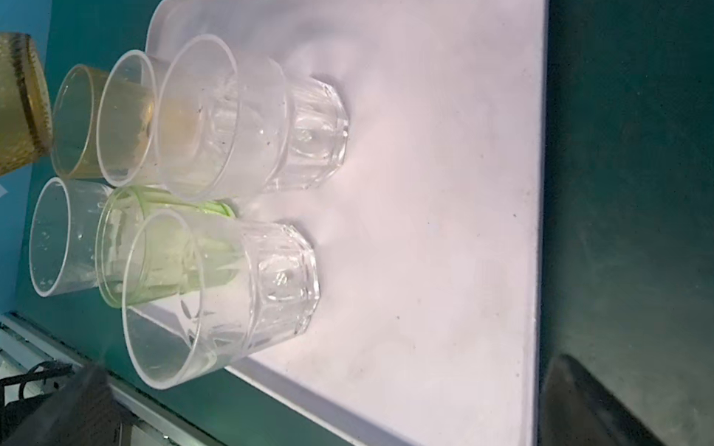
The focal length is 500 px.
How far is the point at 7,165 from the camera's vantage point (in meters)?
0.217

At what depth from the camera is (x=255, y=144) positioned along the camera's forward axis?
0.803 ft

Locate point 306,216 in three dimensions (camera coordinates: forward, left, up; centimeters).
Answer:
(32.9, 3.3, 0.7)

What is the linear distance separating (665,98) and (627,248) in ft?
0.190

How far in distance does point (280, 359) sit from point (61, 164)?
0.228 meters

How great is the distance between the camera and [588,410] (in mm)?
92

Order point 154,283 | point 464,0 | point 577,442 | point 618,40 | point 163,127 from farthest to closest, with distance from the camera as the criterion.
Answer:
point 154,283, point 163,127, point 464,0, point 618,40, point 577,442

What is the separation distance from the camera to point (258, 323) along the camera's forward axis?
28.5 cm

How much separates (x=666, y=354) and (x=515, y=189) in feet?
0.257

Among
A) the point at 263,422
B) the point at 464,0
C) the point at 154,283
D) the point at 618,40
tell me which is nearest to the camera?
the point at 618,40

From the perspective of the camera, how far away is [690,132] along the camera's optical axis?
0.199 m

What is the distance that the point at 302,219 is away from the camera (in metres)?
0.333

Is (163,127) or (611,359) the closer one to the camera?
(611,359)

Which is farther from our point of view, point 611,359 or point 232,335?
point 232,335

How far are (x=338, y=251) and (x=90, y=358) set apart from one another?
37.8 cm

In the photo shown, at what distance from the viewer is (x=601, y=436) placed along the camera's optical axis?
8.8 centimetres

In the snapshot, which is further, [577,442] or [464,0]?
[464,0]

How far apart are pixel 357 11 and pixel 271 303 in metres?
0.172

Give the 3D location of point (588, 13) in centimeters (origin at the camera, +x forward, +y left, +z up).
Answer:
(21.8, -10.3, 8.8)

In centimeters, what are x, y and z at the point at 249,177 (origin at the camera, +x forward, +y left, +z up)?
(25.5, 5.6, 2.3)

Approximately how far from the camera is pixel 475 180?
0.831 feet

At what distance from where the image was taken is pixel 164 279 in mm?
324

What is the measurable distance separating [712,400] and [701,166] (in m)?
0.077
